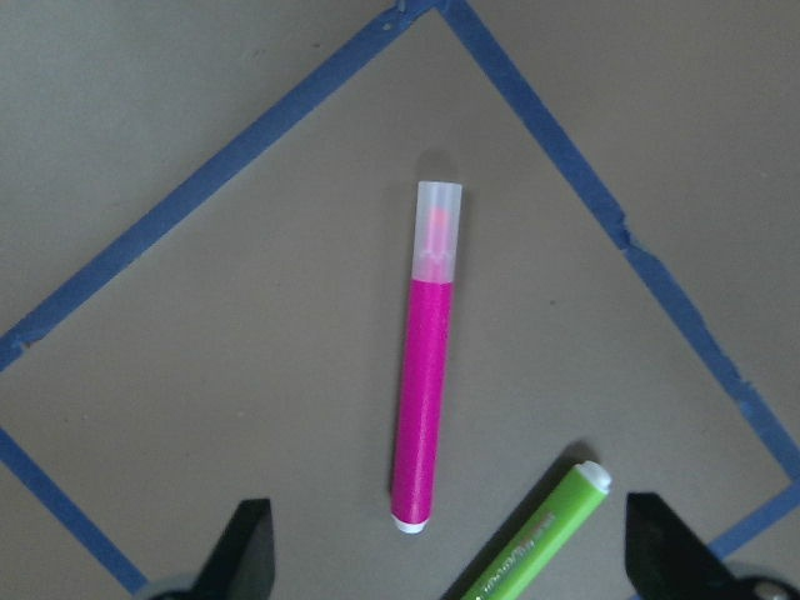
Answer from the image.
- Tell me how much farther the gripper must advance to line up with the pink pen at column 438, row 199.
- 5.3 centimetres
